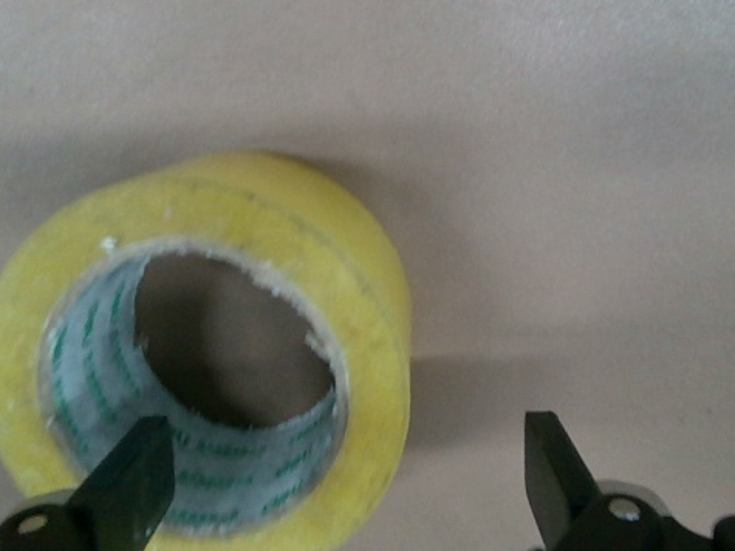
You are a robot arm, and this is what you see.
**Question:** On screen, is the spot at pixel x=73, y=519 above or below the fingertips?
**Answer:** below

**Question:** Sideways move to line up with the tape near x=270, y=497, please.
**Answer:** 2.0 cm left

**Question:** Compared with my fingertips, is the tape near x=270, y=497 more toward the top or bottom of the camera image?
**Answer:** bottom

